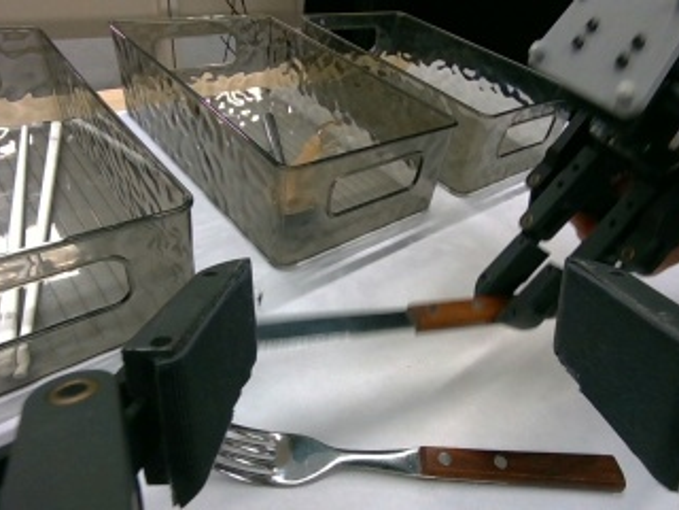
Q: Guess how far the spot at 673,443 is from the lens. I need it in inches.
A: About 2.6 in.
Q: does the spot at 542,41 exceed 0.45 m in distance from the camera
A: No.
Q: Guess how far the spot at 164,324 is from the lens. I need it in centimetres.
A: About 7.5 cm.
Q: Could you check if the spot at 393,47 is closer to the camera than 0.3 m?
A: No.
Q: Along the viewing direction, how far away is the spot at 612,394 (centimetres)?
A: About 8.0 cm.
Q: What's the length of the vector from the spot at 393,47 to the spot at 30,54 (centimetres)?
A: About 39.4 cm.
